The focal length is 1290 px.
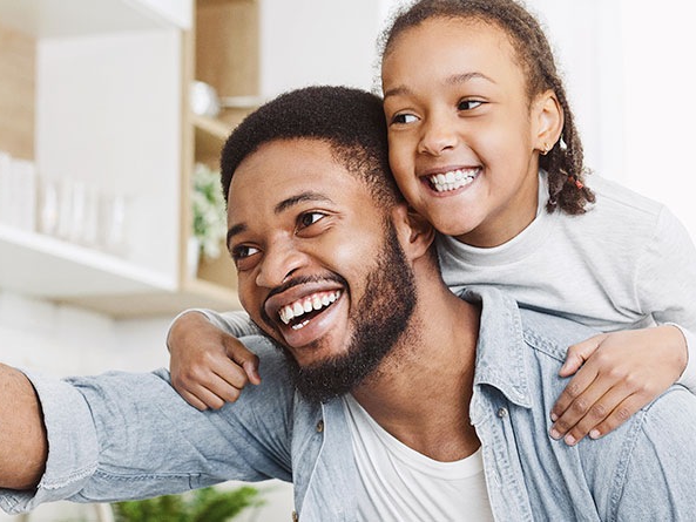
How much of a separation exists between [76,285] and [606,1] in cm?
149

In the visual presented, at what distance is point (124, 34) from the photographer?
10.1 ft

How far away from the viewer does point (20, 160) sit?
3045 mm

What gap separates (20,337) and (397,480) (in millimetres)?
1723

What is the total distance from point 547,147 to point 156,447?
60 centimetres

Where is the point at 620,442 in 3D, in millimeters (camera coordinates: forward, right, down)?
(1398, 289, 194)

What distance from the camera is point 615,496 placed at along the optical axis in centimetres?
141

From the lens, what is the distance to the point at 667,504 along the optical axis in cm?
136

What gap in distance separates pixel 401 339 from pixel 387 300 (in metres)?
0.05

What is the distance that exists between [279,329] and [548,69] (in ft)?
1.53

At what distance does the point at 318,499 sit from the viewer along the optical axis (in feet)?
5.10

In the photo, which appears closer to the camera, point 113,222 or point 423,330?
point 423,330

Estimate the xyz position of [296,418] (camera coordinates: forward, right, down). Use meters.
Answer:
(1.62, -0.06, 0.20)

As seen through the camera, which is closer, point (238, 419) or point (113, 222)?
point (238, 419)

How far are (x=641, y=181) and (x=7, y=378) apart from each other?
2.10 metres

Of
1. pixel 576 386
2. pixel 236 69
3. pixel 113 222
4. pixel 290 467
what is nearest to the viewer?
pixel 576 386

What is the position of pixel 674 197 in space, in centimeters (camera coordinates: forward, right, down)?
(312, 77, -15)

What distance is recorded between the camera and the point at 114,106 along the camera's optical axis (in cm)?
307

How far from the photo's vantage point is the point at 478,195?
1.48 m

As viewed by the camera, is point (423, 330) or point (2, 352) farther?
point (2, 352)

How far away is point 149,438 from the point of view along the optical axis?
1533 millimetres

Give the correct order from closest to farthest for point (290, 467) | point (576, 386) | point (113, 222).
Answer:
point (576, 386) < point (290, 467) < point (113, 222)

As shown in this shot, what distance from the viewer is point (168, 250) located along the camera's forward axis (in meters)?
3.01
